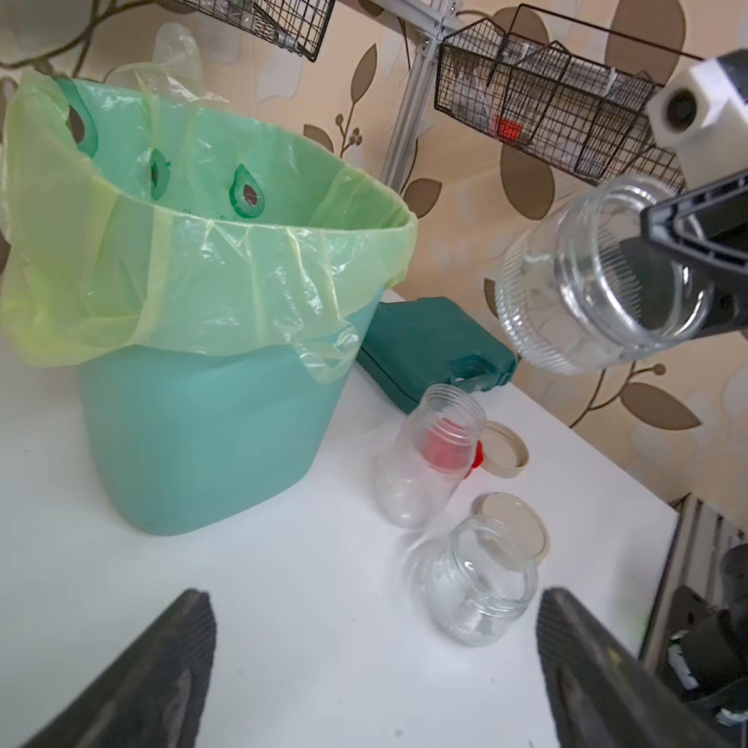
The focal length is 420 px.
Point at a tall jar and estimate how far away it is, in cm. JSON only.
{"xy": [427, 466], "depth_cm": 37.9}
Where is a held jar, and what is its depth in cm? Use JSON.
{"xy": [556, 292], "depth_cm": 19.7}
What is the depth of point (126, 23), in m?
0.451
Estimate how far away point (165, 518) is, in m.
0.318
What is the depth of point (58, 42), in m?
0.423
